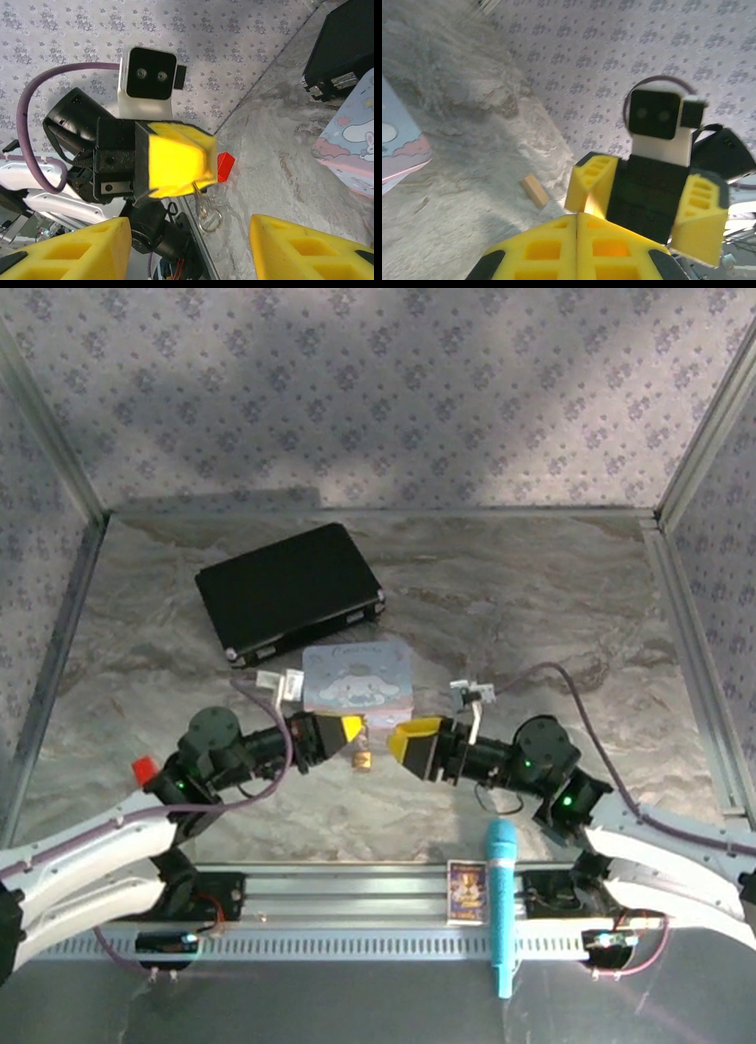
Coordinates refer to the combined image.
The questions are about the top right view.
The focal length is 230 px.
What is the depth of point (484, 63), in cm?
53.5
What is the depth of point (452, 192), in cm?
28.8
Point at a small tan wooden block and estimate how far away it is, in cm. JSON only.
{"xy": [535, 190], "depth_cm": 41.5}
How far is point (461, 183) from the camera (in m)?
0.306
